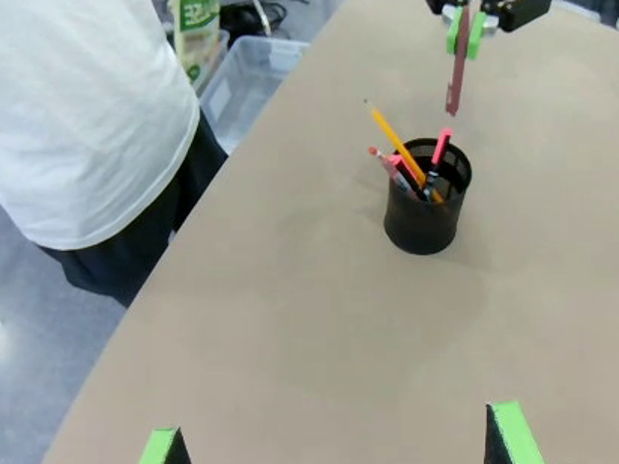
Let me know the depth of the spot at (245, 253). Approximately 60.3cm.
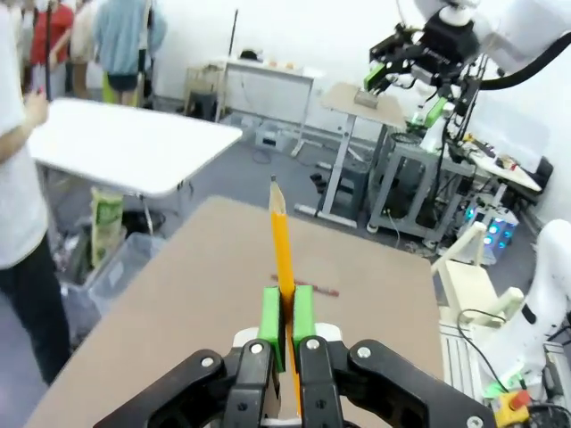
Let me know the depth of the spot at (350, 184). Approximately 277.7cm.
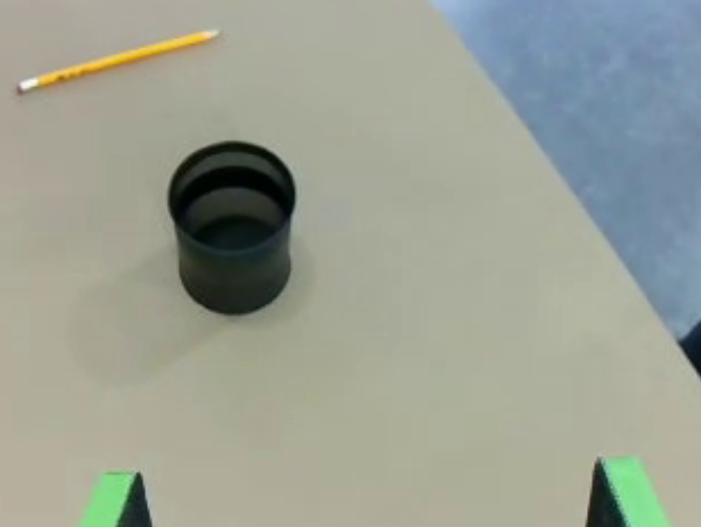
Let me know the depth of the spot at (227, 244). Approximately 59.8cm.
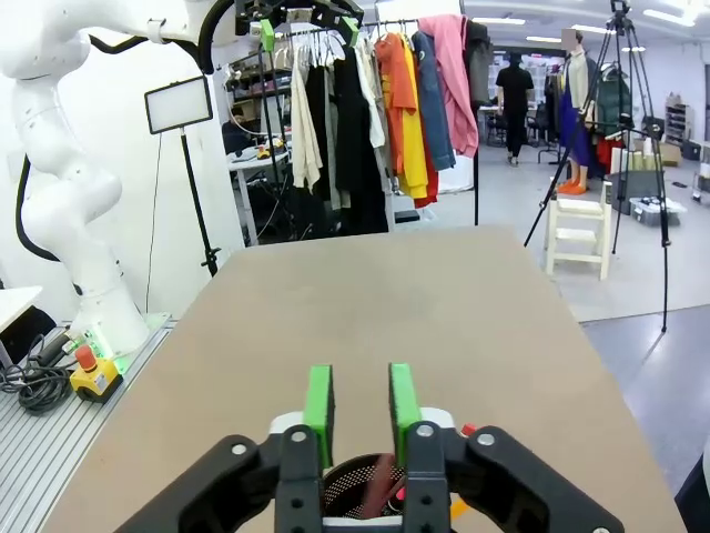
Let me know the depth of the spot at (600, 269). Approximately 247.2cm.
